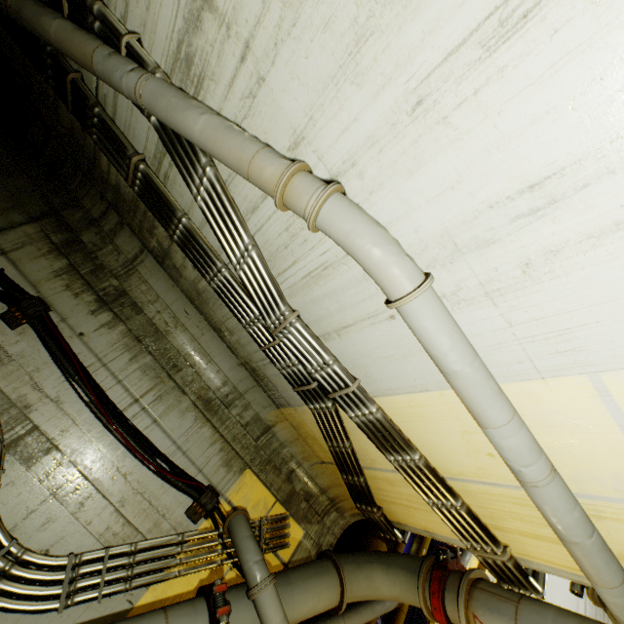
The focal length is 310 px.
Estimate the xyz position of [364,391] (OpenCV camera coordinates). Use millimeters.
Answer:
(478, 729, 2861)

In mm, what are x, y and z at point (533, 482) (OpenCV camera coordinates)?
(1426, 1094, 2006)

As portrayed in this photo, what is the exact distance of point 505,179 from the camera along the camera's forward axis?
1.45 m

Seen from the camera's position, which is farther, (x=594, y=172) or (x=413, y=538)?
(x=413, y=538)

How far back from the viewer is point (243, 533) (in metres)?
3.59

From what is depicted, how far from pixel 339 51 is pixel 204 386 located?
397 centimetres

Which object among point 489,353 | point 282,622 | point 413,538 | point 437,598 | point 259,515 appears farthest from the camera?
point 413,538

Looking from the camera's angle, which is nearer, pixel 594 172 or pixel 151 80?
pixel 594 172

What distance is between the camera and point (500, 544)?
2.93 m

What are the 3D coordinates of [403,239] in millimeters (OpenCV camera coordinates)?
(556, -443, 1901)

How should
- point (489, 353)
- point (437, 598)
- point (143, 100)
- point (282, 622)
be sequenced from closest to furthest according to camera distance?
point (489, 353) → point (143, 100) → point (282, 622) → point (437, 598)

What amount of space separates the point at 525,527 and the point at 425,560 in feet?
5.49

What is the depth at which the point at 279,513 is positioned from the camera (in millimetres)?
4395

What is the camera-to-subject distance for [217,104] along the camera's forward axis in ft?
7.02

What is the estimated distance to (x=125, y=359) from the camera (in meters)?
3.88

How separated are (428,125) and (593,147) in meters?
0.66

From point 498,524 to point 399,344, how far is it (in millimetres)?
2115

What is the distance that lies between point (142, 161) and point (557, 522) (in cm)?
435

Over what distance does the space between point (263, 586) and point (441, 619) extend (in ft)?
6.57

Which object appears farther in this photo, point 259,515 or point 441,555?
point 259,515

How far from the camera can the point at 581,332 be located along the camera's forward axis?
162 cm

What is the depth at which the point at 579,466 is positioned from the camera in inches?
81.4

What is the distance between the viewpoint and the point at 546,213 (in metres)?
1.43
